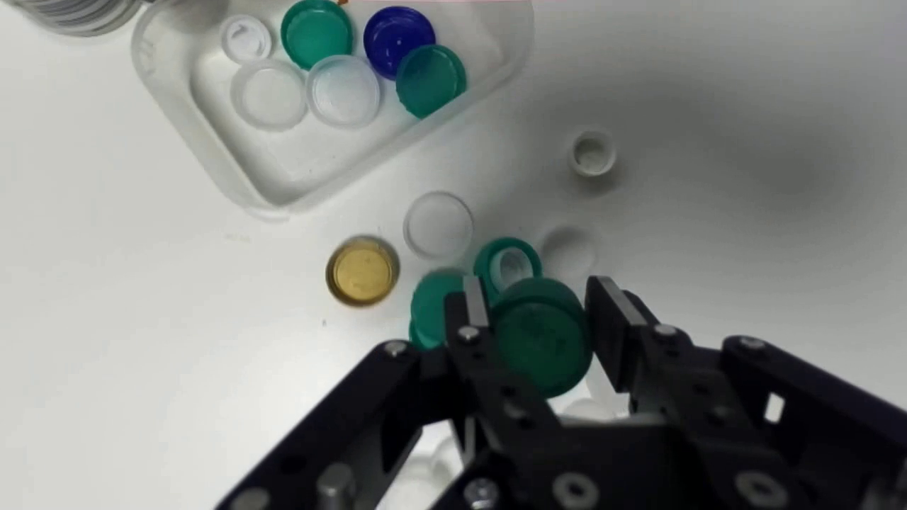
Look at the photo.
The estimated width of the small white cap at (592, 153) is 2.8 cm.
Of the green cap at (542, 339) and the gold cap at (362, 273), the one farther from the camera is the gold cap.
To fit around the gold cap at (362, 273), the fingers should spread 4.2 cm.
